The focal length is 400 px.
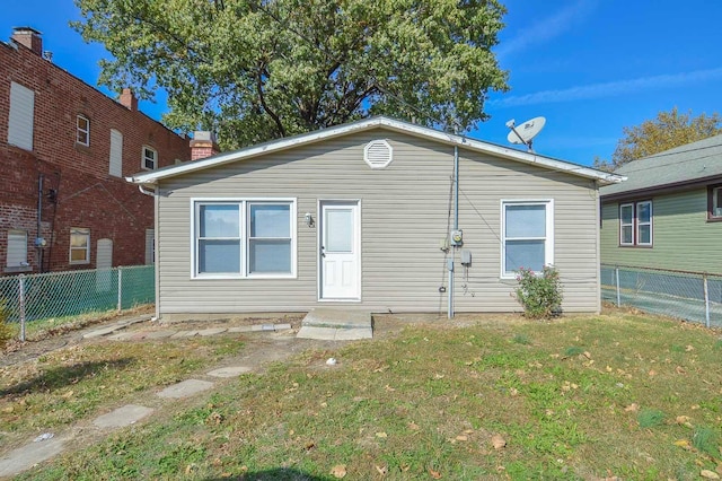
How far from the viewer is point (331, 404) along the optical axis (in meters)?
3.56

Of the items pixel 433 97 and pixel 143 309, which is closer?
pixel 143 309

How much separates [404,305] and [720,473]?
523cm

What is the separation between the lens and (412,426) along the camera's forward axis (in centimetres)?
316

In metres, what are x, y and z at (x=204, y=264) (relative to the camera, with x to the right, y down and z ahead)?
(-2.95, 0.46, 7.55)

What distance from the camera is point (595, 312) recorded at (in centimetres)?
763

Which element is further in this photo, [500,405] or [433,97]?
[433,97]

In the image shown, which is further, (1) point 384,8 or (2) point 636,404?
(1) point 384,8

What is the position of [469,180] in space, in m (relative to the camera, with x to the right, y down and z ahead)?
(2.07, -1.15, 7.60)

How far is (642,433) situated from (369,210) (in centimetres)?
534

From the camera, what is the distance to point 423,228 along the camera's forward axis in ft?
25.0

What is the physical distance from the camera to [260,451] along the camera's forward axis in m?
2.80

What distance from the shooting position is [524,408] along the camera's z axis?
350 centimetres

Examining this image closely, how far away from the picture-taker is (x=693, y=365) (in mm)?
4688

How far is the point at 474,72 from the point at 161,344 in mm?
13663

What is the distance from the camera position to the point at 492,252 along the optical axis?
7582 millimetres

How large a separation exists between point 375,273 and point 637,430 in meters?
4.92

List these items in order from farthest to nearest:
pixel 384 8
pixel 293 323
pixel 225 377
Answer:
pixel 384 8
pixel 293 323
pixel 225 377

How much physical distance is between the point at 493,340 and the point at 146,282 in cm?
841

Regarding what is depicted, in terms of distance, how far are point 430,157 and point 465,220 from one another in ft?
4.50

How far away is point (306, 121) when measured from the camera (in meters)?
17.5

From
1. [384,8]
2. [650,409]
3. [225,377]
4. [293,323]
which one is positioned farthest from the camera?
[384,8]

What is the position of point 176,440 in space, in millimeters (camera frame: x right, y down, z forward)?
(-1362, 1479, 2953)
